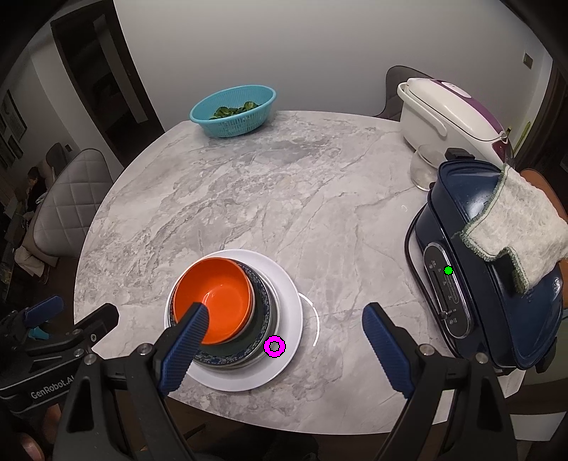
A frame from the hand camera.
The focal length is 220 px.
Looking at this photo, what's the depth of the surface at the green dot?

about 24.6 centimeters

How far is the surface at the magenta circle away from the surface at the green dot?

about 27.1 centimeters

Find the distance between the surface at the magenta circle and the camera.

about 27.9 centimeters

